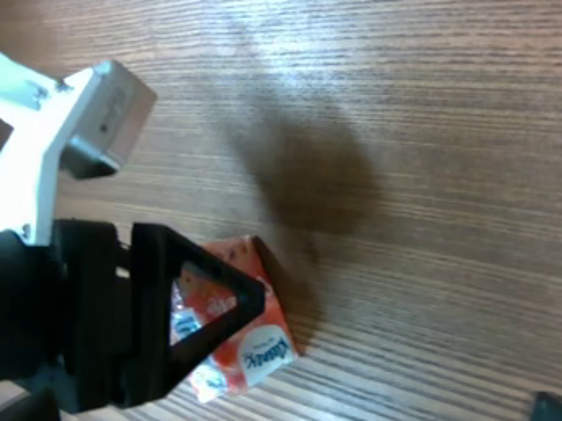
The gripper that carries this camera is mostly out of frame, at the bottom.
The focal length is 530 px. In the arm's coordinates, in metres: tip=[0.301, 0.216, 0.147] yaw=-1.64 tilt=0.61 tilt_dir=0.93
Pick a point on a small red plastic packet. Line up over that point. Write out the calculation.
Small red plastic packet: pixel (255, 351)
Going straight down, the gripper lands at: (478, 270)
Offset right in the image ≈ -0.100 m
Offset up in the image ≈ -0.048 m
Image right, in the arm's axes = (cos(yaw), sin(yaw)) = (cos(-1.64), sin(-1.64)) = (-0.069, -0.998)
Image up, in the arm's axes = (-sin(yaw), cos(yaw)) = (0.998, -0.069)
Move = offset right · image right + offset up · image up = -0.100 · (-0.069, -0.998) + (-0.048) · (0.998, -0.069) = (-0.041, 0.103) m
New position = tip + move = (0.301, 0.216) + (-0.041, 0.103) = (0.260, 0.319) m
Length of the move = √((-0.041)² + 0.103²) = 0.111 m
Lined up already (within 0.02 m)? 0.111 ≥ 0.02, so no
